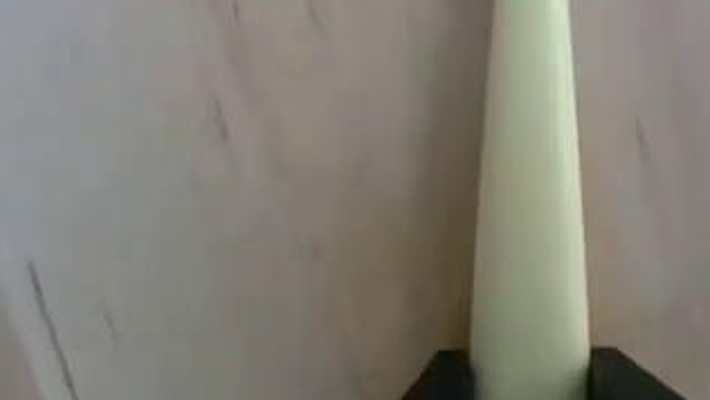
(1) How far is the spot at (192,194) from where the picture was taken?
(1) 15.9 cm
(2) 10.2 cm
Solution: 2
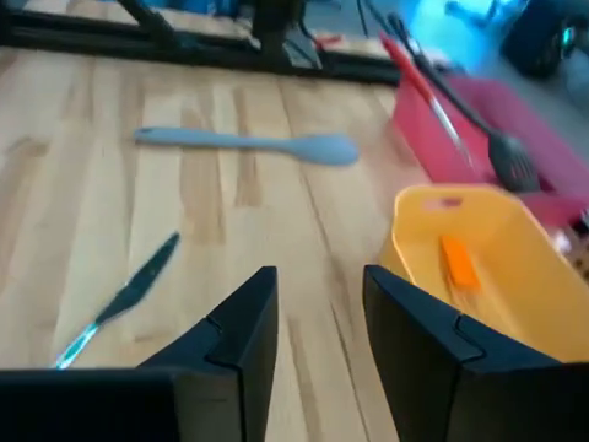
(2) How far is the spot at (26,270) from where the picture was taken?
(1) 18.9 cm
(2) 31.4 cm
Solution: 2
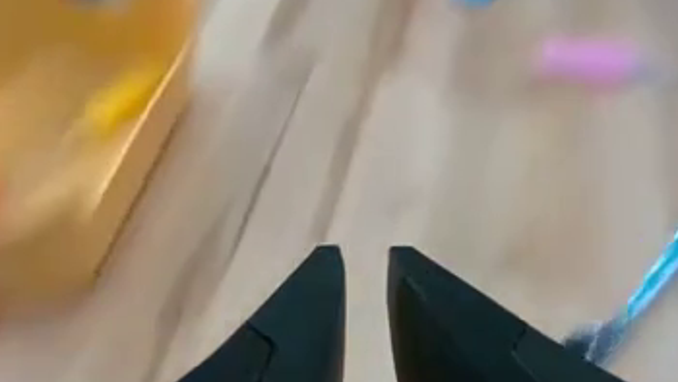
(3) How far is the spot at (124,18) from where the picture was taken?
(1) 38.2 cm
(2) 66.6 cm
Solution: 1
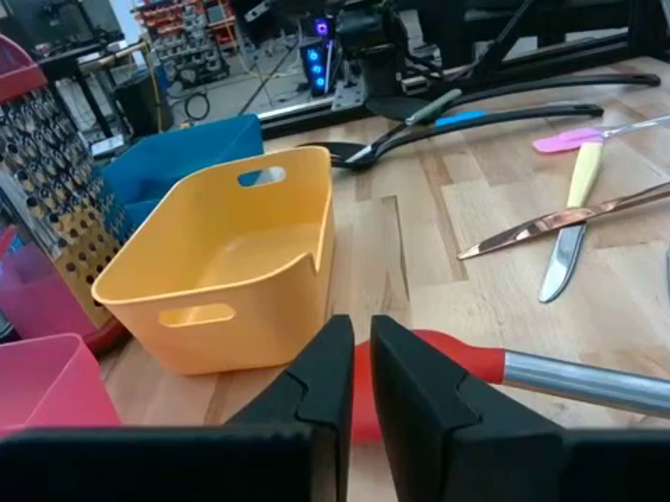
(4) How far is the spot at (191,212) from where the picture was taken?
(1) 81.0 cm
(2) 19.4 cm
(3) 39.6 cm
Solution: 3
